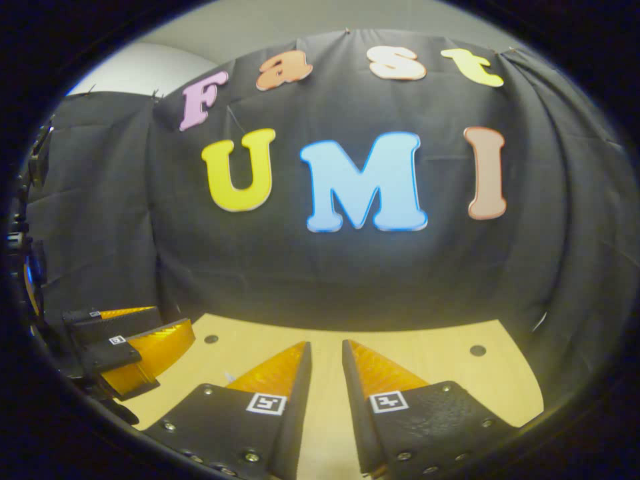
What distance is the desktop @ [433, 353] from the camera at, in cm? Roughly 47.4 cm from the viewpoint.
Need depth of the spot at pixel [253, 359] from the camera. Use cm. Roughly 51.6 cm from the viewpoint.
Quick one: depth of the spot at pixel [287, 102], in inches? It's about 20.9 in away.
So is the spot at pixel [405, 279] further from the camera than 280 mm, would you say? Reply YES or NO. YES
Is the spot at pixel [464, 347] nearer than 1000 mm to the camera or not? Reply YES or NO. YES
